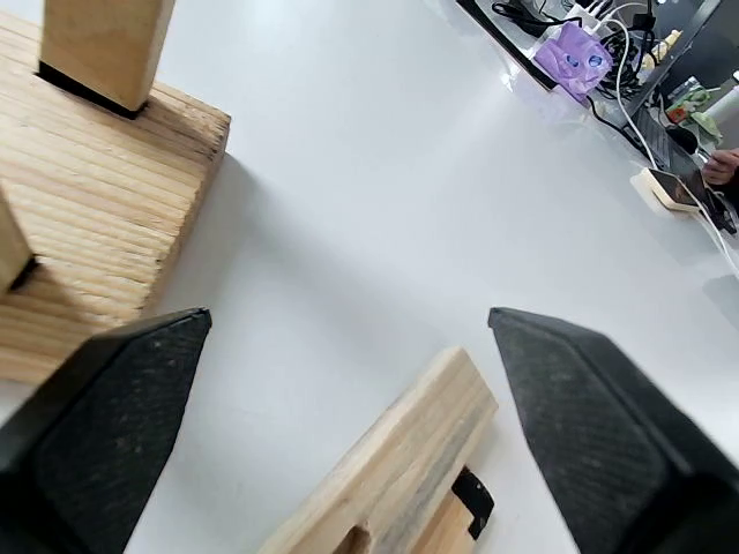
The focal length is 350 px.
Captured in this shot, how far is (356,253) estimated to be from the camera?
0.618ft

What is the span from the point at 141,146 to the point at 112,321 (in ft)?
0.239

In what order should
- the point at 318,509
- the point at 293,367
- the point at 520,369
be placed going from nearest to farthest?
the point at 520,369, the point at 318,509, the point at 293,367

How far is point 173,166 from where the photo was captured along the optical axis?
0.457 feet

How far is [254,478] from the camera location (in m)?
0.118

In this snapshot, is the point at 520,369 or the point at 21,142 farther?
the point at 21,142

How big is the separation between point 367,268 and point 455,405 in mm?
81

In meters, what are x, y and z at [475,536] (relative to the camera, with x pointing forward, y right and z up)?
(0.139, 0.045, -0.095)

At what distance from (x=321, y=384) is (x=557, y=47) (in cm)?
71.5

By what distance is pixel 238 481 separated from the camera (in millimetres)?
116

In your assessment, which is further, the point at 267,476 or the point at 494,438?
the point at 494,438

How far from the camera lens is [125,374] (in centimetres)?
6.4

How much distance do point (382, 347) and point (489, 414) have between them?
0.188 feet

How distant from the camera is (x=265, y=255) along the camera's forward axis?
160 mm

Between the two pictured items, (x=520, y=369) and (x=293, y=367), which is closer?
(x=520, y=369)

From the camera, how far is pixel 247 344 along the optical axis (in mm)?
138

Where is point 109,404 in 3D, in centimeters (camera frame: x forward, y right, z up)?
(6.1, -4.4, -1.9)

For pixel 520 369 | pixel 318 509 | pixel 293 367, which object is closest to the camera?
pixel 520 369

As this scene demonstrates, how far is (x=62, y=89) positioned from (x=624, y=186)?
1.909ft

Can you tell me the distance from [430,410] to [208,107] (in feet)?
0.540

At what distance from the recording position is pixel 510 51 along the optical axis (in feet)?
1.751

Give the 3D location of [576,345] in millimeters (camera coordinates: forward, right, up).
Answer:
(65, 40, -9)

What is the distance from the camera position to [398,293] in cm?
19.0
